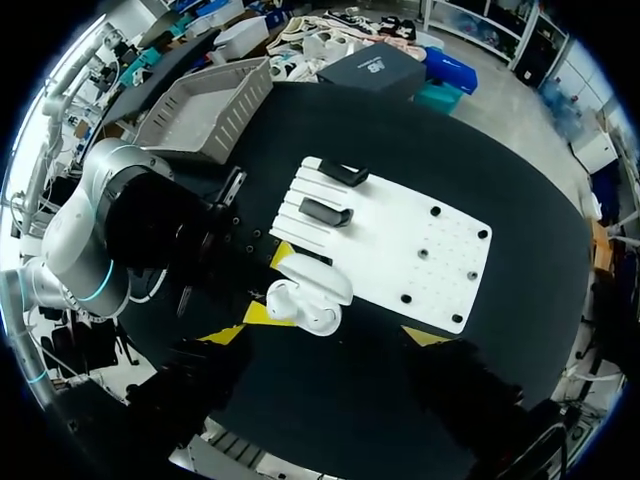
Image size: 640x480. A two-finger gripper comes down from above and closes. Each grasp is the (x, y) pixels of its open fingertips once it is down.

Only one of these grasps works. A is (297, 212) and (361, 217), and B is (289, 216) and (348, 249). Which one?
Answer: A

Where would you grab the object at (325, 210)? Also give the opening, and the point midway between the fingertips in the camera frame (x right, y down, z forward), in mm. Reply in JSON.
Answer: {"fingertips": [[321, 231], [333, 202]], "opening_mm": 42, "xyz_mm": [4, -44, 268]}

